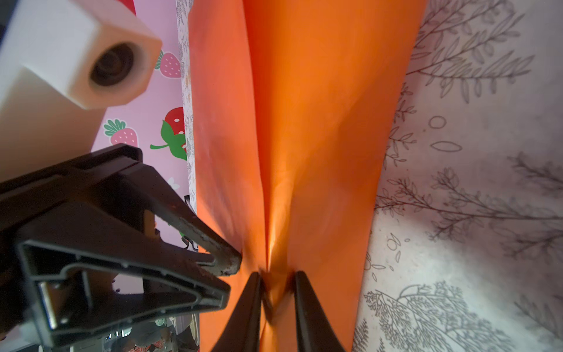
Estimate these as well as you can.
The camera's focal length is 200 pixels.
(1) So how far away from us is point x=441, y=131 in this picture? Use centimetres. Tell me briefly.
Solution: Maybe 9.3 centimetres.
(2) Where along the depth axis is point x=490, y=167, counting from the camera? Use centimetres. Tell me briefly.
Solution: Approximately 8.1 centimetres.
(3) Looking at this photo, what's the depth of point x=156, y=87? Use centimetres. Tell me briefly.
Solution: I'd say 59.1 centimetres.
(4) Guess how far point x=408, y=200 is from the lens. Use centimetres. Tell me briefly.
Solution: 10.8 centimetres from the camera.
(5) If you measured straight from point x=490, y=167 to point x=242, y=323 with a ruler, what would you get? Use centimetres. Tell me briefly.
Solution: Roughly 11.2 centimetres in a straight line.
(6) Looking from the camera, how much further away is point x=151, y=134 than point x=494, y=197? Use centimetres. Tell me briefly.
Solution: Around 53.1 centimetres, I think.
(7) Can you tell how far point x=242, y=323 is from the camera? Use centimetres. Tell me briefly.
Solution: Looks like 6.5 centimetres.
